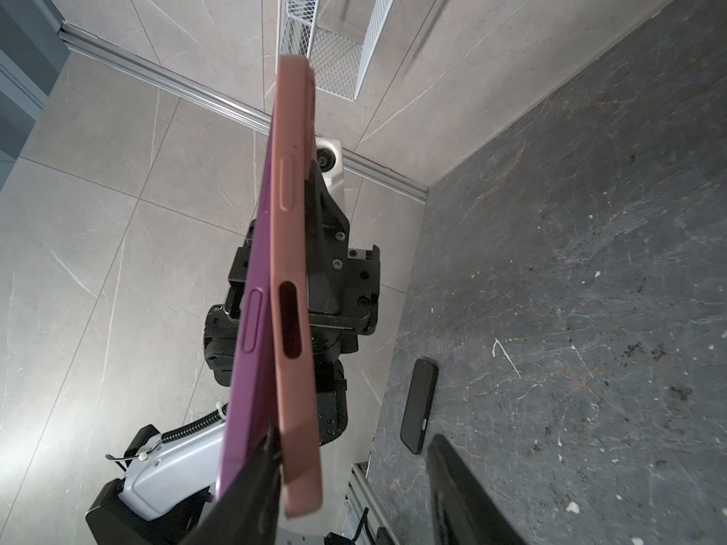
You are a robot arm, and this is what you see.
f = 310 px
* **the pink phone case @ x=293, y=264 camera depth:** 8.9 centimeters
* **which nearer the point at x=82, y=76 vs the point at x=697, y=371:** The point at x=697, y=371
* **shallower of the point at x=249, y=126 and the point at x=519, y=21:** The point at x=519, y=21
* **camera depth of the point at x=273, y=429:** 8.7 centimeters
